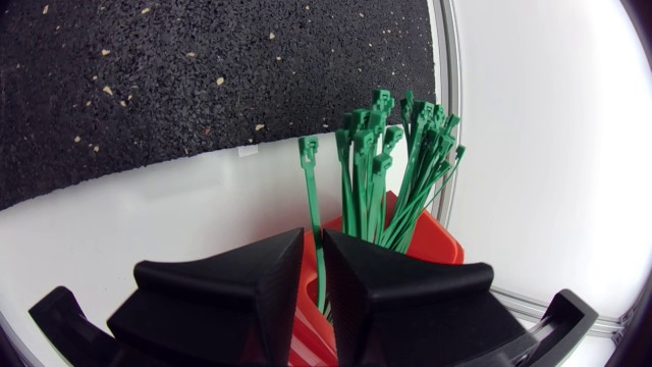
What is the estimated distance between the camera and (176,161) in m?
0.116

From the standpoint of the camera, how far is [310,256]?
12.2 cm

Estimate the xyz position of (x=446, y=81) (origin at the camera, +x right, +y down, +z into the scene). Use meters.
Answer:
(0.253, -0.177, 0.375)

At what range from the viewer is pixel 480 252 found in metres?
0.416

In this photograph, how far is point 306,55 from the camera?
0.495 feet

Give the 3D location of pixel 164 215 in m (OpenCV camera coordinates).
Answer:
(-0.091, 0.026, 0.116)

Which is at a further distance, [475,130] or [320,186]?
[475,130]

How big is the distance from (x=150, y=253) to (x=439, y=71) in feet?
1.603

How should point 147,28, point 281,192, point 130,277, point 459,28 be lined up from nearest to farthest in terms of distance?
point 147,28 → point 130,277 → point 281,192 → point 459,28

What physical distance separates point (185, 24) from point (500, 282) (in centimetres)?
67.3

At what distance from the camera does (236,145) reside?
0.432 ft

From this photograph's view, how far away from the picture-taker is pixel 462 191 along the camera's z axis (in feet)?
1.440

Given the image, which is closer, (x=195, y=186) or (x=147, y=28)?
(x=147, y=28)

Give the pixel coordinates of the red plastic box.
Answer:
[433,240]

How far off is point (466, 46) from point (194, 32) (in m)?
0.494

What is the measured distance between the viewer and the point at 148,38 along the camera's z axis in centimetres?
8.0

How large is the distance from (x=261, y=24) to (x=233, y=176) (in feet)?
0.330

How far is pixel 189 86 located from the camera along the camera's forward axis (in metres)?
0.105
